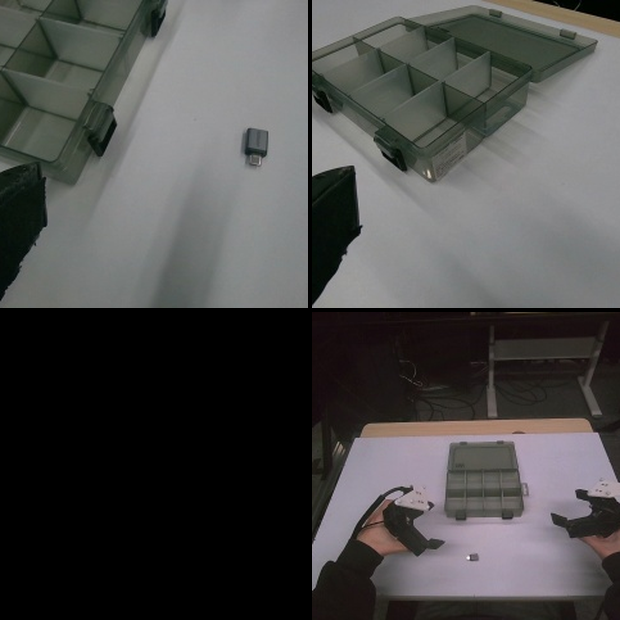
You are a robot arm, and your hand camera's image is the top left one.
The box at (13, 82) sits 185 mm from the camera.
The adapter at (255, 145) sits 190 mm from the camera.
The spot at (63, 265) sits 169 mm from the camera.
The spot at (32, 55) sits 200 mm from the camera.
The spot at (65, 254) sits 171 mm from the camera.
